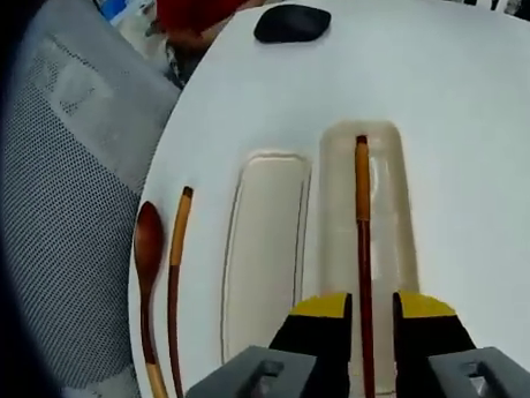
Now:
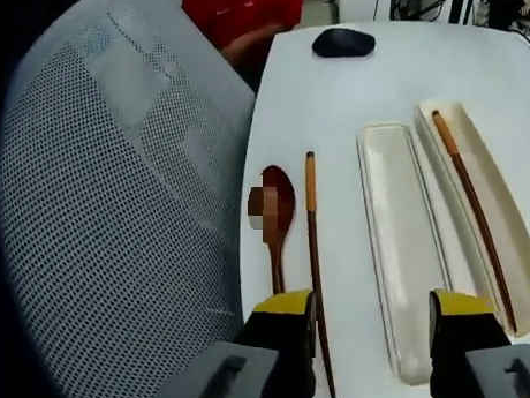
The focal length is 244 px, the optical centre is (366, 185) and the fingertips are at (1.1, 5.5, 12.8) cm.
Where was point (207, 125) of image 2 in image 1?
[114, 142]
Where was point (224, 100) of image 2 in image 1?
[137, 109]
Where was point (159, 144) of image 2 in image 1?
[64, 170]
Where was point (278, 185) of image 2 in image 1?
[150, 227]
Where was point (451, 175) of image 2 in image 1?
[340, 237]
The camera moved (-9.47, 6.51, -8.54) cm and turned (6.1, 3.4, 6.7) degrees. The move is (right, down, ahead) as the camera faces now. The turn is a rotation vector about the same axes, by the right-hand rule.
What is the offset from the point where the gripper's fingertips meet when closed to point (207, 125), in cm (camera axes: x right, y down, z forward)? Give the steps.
Match in image 1: (114, 142)
Lens distortion: too large to triangulate
Depth by eye ≈ 21.1 cm
Right of the camera ≈ -16.6 cm
Down from the camera ≈ -6.3 cm
Offset = (right, down, depth) - fingertips = (-16.6, -6.3, 21.1) - (1.1, 5.5, 12.8) = (-17.7, -11.8, 8.3) cm
Between the fingers? no
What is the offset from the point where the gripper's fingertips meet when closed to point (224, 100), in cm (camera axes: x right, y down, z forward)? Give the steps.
Match in image 1: (137, 109)
Lens distortion: too large to triangulate
Depth by eye ≈ 24.0 cm
Right of the camera ≈ -16.8 cm
Down from the camera ≈ -9.9 cm
Offset = (right, down, depth) - fingertips = (-16.8, -9.9, 24.0) - (1.1, 5.5, 12.8) = (-17.9, -15.4, 11.2) cm
Between the fingers? no
